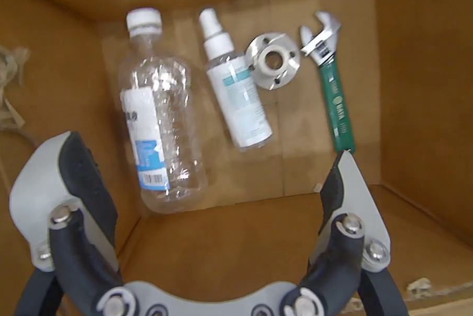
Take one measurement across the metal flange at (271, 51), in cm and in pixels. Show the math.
Real span ≈ 5.6 cm
Edge pixels: (265, 33), (284, 85)
Apparent span = √((284 − 265)² + (85 − 33)²) = 55 px
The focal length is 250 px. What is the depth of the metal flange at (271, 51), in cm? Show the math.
Depth = focal length × real span ÷ apparent span = 250 × 5.6 ÷ 55 = 25.5 cm
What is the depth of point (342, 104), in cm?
26.2
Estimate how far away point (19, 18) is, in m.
0.148
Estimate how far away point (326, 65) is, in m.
0.255
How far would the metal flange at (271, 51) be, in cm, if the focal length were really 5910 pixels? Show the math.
Depth = focal length × real span ÷ apparent span = 5910 × 5.6 ÷ 55 = 601.7 cm
